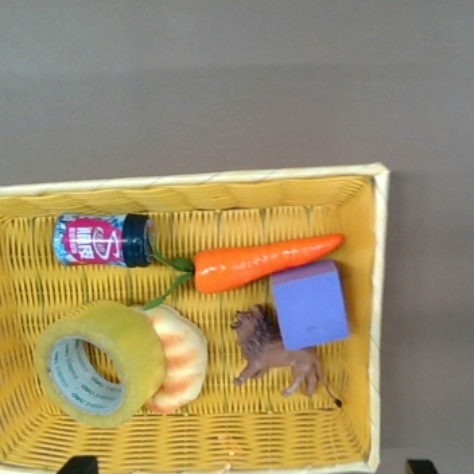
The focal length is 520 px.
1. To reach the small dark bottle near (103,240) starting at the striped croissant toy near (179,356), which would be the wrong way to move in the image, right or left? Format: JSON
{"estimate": "right"}
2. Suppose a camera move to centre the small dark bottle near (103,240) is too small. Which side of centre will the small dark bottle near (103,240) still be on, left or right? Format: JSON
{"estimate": "left"}
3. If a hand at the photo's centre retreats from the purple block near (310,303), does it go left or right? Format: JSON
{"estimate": "left"}
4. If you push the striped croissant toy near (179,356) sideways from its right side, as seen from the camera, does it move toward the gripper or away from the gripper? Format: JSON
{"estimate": "away from the gripper"}
